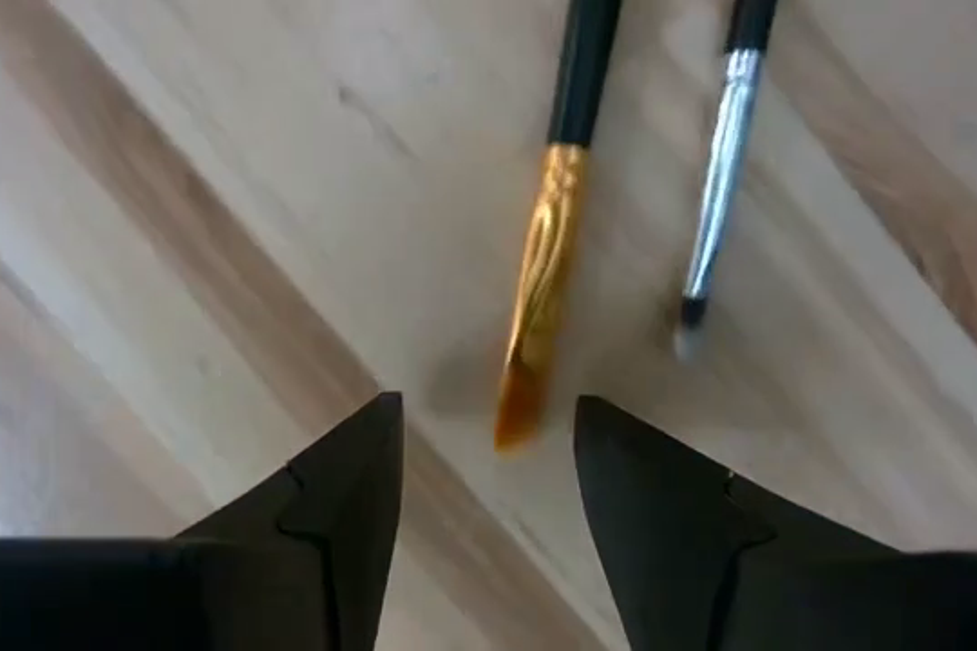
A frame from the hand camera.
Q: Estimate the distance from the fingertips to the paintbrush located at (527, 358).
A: ~0.015 m
